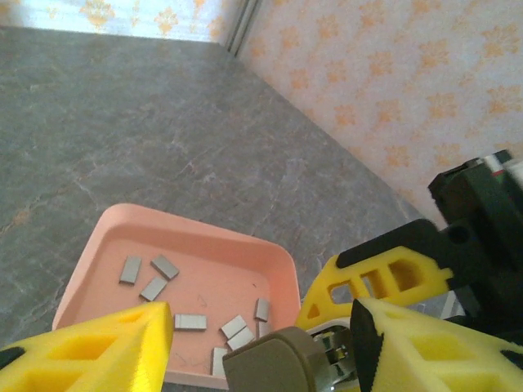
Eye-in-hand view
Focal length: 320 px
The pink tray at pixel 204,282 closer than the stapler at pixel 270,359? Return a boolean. false
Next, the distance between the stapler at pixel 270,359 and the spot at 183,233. I'd say 21.6 centimetres.
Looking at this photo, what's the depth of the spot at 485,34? Roughly 51.3 centimetres from the viewpoint.
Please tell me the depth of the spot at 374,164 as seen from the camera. 68.9 centimetres from the camera.
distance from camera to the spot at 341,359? The depth is 11.0 centimetres.
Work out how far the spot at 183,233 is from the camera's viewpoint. Maybe 30.5 centimetres.
